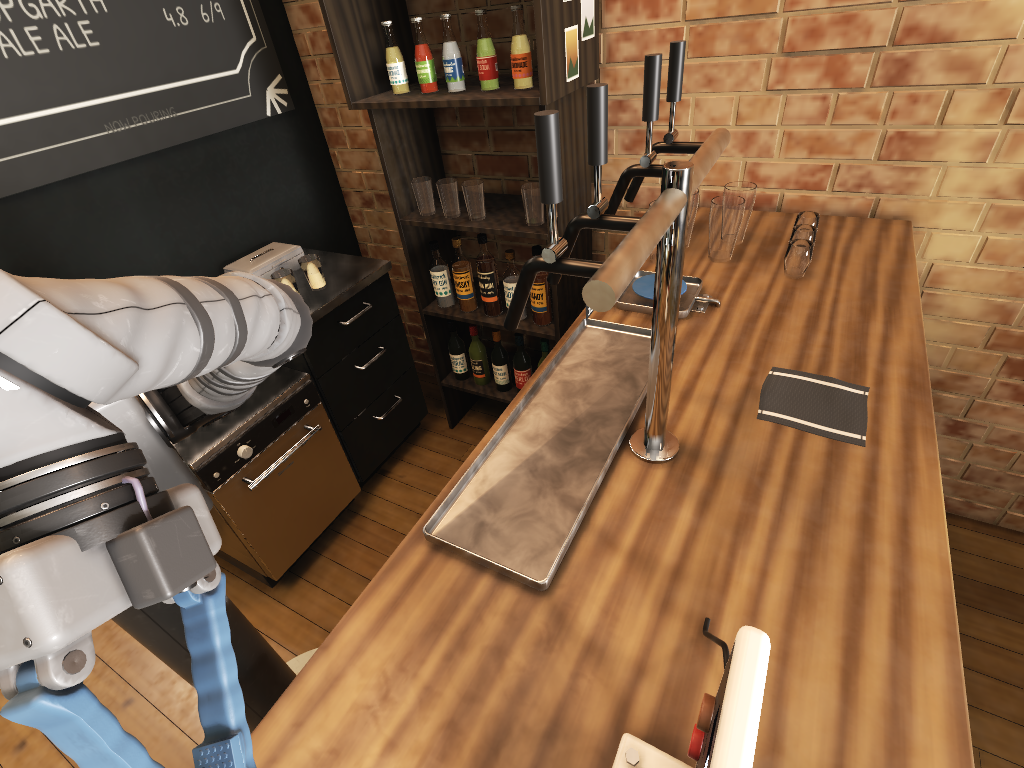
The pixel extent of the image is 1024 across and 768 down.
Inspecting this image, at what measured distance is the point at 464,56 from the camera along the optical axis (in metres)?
1.710

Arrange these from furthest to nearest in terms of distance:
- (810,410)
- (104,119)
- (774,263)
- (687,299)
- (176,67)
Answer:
(176,67) > (104,119) > (774,263) > (687,299) > (810,410)

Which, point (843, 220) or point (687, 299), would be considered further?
point (843, 220)

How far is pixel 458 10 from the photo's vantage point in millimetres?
1634

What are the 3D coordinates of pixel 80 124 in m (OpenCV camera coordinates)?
(-1.259, -0.757, 1.476)

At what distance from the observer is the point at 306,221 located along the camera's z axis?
222.5cm

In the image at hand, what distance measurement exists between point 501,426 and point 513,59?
1.074m

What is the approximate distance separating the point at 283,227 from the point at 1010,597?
9.565 feet

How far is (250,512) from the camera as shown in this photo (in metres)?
1.649

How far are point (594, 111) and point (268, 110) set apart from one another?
1.968 m

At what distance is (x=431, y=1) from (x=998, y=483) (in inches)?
97.15

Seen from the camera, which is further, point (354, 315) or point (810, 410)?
point (354, 315)

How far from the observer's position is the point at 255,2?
5.995 ft

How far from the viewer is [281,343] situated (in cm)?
48.4

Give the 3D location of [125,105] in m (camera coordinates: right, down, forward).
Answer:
(-1.192, -0.859, 1.559)

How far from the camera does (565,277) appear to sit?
5.692 feet

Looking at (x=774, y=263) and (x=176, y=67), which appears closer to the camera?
(x=774, y=263)

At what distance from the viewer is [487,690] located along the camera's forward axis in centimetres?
57.4

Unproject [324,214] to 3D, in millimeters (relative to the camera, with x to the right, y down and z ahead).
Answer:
(-853, -771, 2300)

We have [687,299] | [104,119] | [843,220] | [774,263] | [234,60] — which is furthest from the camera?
[234,60]

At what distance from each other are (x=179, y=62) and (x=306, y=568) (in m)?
1.824

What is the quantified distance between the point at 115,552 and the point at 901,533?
32.63 inches

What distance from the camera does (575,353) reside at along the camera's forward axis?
3.480 feet
